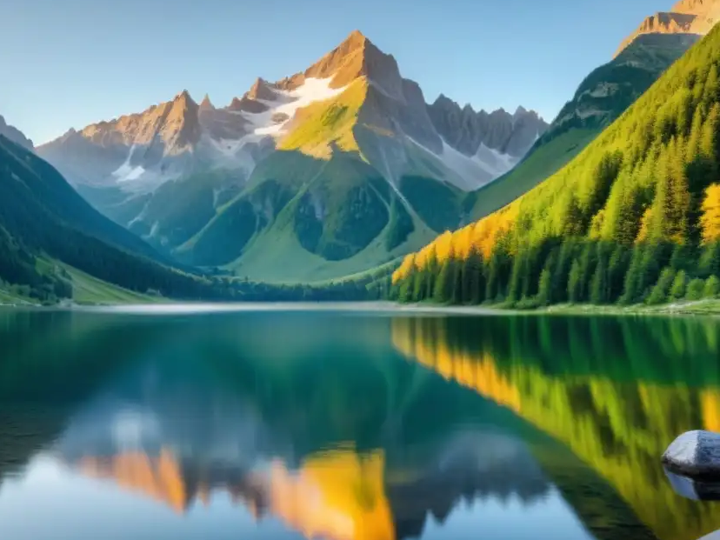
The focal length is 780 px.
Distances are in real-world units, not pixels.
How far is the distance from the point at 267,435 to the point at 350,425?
517cm

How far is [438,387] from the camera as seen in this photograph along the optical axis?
192 ft

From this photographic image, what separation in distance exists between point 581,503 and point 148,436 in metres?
23.5

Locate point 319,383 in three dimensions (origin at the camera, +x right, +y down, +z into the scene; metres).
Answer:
(-3.24, 9.18, 62.48)

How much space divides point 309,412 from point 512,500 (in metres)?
22.5

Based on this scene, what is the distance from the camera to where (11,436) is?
3970cm

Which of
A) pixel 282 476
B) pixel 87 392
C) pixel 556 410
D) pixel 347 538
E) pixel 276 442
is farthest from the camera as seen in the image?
pixel 87 392

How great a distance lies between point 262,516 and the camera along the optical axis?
26074 millimetres

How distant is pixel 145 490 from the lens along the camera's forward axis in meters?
30.2

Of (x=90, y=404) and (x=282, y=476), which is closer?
(x=282, y=476)

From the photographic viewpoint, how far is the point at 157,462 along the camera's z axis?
34.8m

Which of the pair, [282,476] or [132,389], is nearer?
[282,476]

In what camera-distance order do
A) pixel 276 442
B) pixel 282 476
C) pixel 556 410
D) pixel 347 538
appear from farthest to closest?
pixel 556 410 > pixel 276 442 > pixel 282 476 > pixel 347 538

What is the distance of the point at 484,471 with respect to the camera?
32242 millimetres

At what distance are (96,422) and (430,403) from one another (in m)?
20.7

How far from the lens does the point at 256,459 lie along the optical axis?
3511cm

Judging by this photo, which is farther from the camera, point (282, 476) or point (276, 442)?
point (276, 442)

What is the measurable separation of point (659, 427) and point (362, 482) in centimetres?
1796

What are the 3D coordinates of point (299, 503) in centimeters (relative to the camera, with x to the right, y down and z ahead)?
(-214, 830, 2754)

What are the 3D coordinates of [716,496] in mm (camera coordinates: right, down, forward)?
(12439, 7918, 26579)

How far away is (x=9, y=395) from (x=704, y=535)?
47375mm

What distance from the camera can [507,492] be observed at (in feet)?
94.9

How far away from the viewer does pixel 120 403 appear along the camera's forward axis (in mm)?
51930
